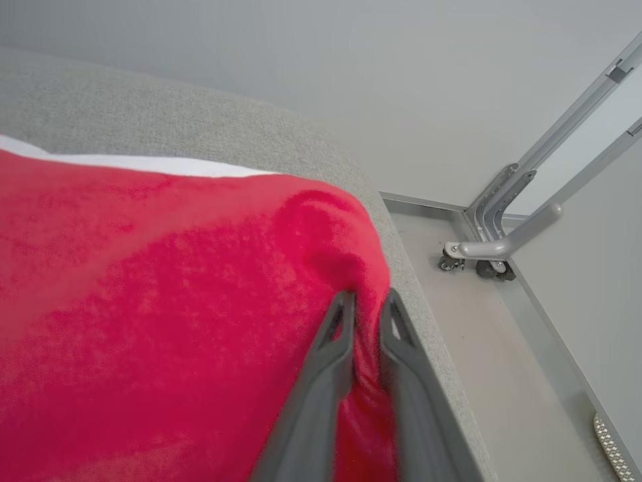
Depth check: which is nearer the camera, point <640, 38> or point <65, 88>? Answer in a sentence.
Point <65, 88> is in front.

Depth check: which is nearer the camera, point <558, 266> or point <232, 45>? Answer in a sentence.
Point <232, 45> is in front.

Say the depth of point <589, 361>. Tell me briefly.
About 514 millimeters from the camera.

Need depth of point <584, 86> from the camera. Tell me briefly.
Approximately 573 millimeters.

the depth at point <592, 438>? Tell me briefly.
Around 539 millimeters.

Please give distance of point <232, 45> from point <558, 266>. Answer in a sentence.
It's about 672 millimeters.

